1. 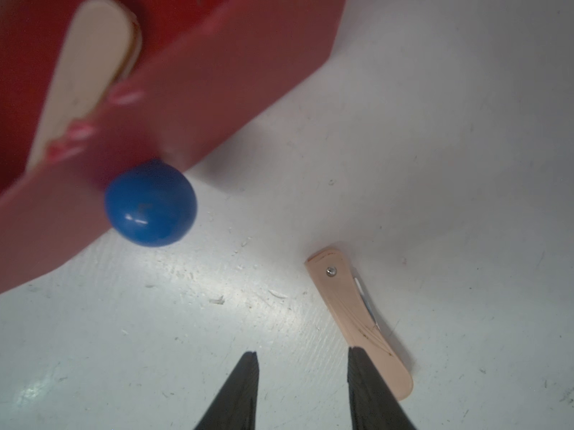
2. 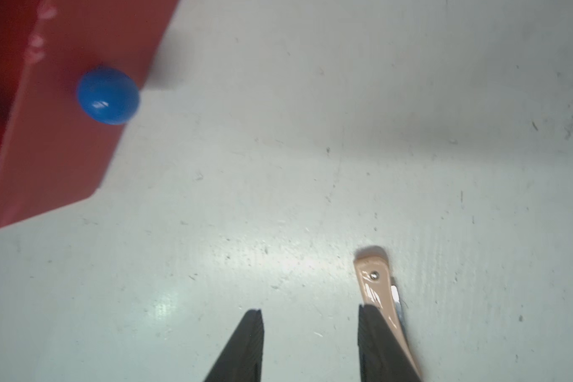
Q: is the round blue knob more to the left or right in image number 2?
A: left
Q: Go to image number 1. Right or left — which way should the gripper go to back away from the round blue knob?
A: right
